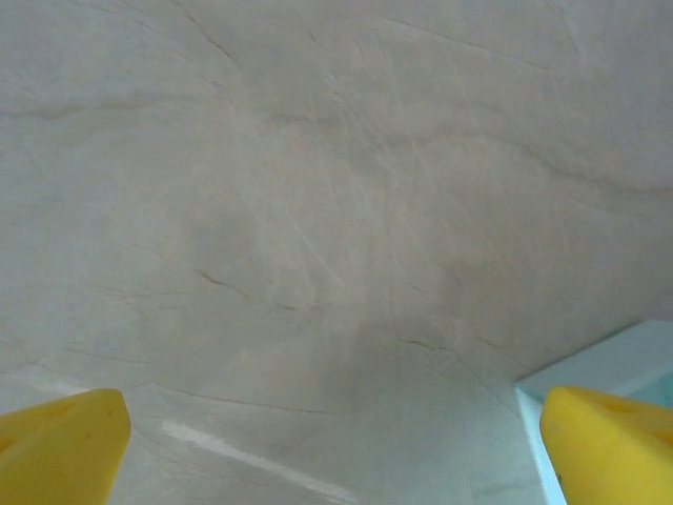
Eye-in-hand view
* **end effector tip to the paper box @ x=615, y=363 distance (cm):** 20.7
